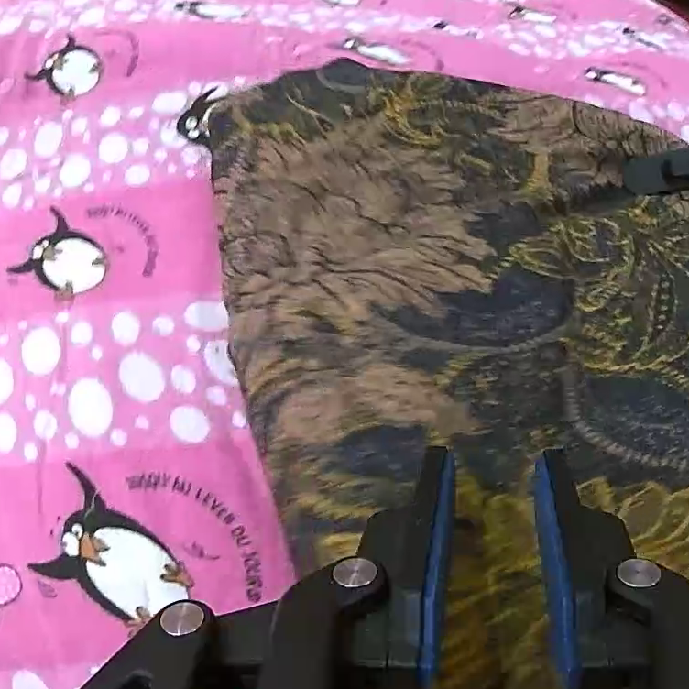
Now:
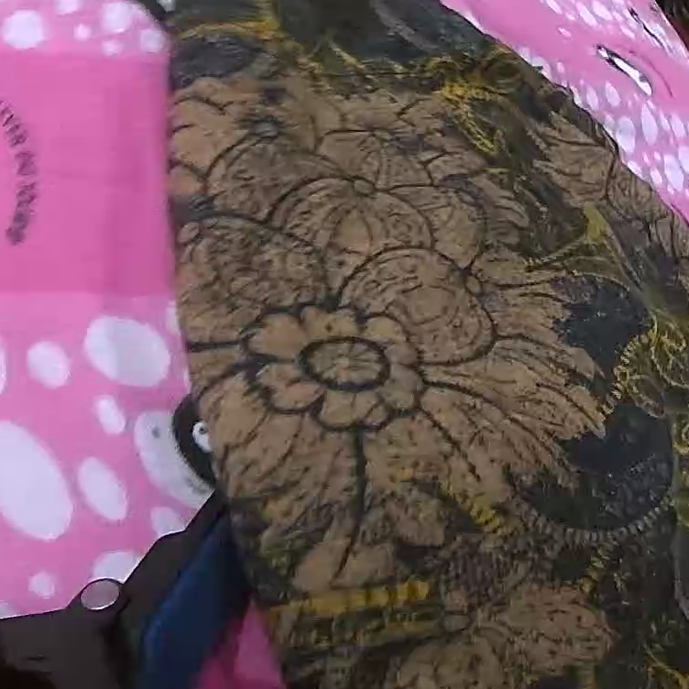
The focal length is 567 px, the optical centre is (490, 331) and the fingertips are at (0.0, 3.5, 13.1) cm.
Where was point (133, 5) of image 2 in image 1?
[198, 147]
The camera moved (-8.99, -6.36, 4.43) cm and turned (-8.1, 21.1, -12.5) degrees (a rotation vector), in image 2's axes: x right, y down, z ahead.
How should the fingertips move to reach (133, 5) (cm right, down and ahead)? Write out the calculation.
Same point in image 1: (198, 147)
Lens distortion: too large to triangulate
Depth by eye ≈ 11.4 cm
Right of the camera ≈ -9.9 cm
Down from the camera ≈ -9.0 cm
From the fingertips = (right, down, depth) - fingertips = (-9.9, -9.0, 11.4) - (0.0, 3.5, 13.1) = (-9.9, -12.5, -1.7) cm
Would closing now pinch that exact spot? no
